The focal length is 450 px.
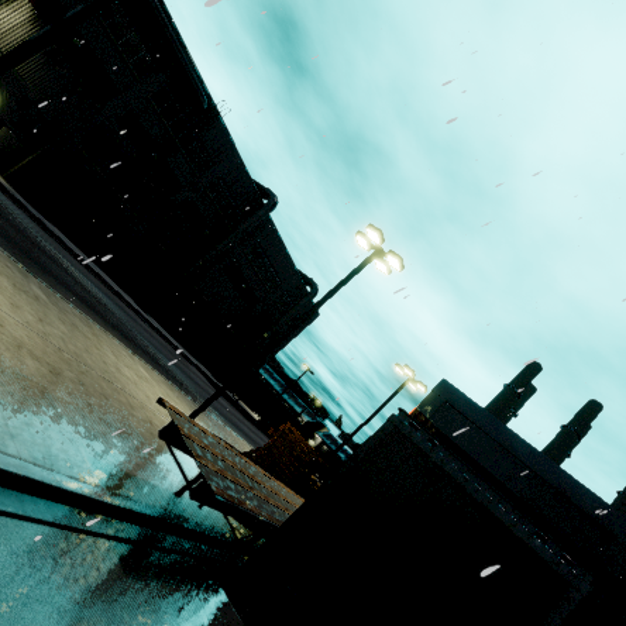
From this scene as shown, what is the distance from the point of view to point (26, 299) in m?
11.9

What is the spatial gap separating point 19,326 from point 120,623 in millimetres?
6899

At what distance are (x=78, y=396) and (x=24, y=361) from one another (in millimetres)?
1251

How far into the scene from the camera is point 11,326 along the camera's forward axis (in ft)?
31.0

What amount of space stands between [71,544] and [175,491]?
3993 mm

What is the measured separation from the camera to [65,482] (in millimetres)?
6080

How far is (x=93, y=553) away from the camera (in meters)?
5.85

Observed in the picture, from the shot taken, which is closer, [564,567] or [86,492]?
[564,567]

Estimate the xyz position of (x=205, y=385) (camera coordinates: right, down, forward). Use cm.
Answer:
(-875, 622, 3748)

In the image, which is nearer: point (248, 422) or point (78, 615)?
point (78, 615)

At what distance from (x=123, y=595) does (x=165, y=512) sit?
246cm

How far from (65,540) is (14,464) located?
1130 millimetres

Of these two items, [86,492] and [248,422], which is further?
[248,422]

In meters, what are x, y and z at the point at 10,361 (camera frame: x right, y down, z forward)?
(-5.09, 0.88, 7.95)

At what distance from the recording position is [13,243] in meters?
18.0

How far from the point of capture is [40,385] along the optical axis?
8.16 meters

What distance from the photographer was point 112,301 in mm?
29795

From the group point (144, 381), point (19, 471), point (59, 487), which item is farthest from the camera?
point (144, 381)

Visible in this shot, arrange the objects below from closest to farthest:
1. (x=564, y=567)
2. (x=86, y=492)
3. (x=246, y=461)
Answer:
(x=564, y=567), (x=86, y=492), (x=246, y=461)

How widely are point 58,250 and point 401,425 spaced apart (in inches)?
1087

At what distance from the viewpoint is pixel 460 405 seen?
24373mm

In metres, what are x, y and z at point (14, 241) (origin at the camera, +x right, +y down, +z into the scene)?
(-11.35, -2.58, 18.41)

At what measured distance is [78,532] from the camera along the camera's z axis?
5.93 metres
